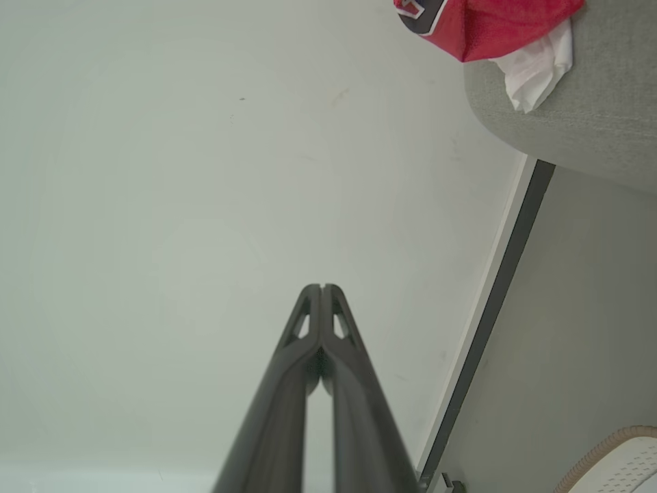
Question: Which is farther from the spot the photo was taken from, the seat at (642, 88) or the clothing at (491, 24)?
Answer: The clothing

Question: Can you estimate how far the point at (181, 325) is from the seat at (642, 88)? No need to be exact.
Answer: 31 inches

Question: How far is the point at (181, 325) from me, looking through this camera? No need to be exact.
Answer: 29 inches

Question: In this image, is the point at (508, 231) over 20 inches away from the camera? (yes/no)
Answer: Yes

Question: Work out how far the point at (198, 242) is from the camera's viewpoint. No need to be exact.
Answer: 26 inches

